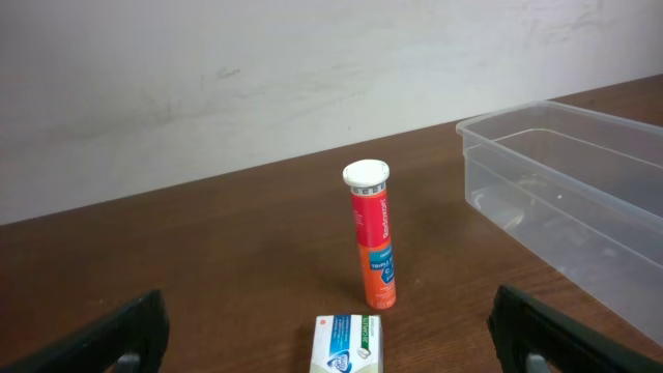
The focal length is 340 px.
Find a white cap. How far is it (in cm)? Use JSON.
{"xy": [367, 172], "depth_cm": 24.3}
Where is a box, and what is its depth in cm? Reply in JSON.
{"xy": [348, 333], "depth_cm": 25.5}
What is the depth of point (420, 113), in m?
0.643
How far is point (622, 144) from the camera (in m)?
0.330
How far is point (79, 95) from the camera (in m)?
0.527
